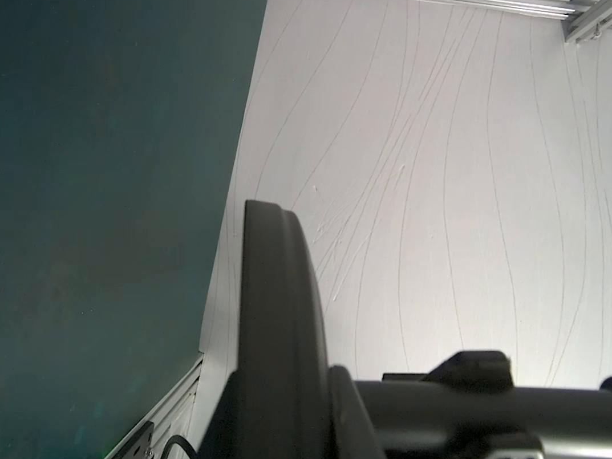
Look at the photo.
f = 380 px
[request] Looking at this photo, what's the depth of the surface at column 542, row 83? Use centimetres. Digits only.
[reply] 67.8
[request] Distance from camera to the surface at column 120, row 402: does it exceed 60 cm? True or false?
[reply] False.
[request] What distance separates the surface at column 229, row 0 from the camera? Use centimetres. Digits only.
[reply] 49.1
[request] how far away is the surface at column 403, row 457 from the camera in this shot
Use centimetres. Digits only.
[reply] 17.8
